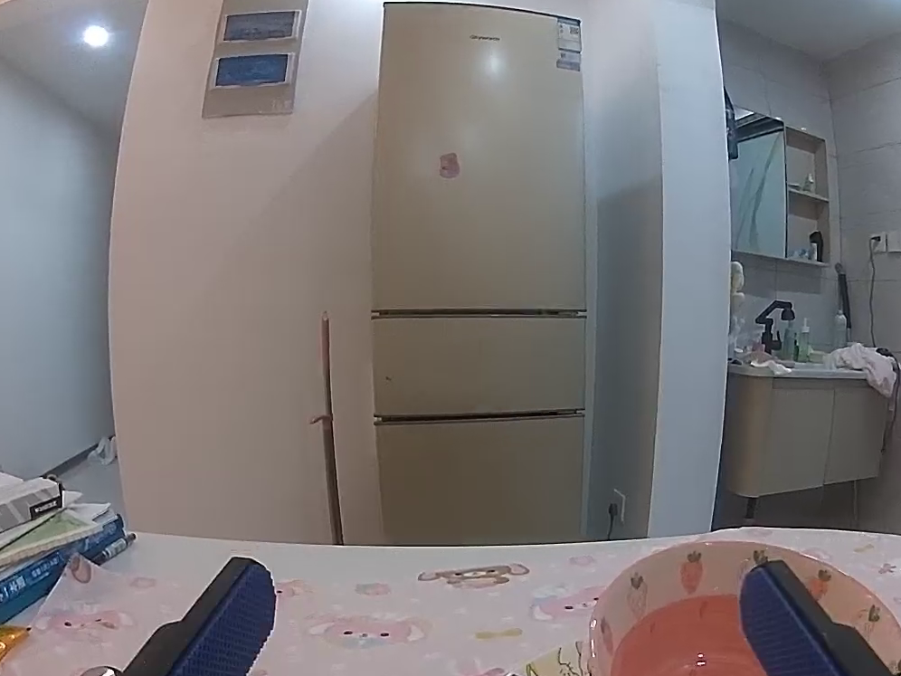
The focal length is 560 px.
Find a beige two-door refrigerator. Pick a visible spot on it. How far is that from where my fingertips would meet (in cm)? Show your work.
Where the fingertips would meet: pixel (501, 546), depth ≈ 13.1 cm
Beige two-door refrigerator: pixel (478, 207), depth ≈ 124.7 cm
Forward = object depth - fingertip depth = 124.7 - 13.1 = 111.6 cm
Right of the fingertips ≈ -5.6 cm
Down from the fingertips ≈ -48.9 cm
Straight-line distance = √(forward² + right² + down²) = √(111.6² + (-5.6)² + (-48.9)²) = 122.0 cm
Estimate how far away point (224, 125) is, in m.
1.493
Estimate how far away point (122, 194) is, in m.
1.439
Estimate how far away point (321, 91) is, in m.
1.552
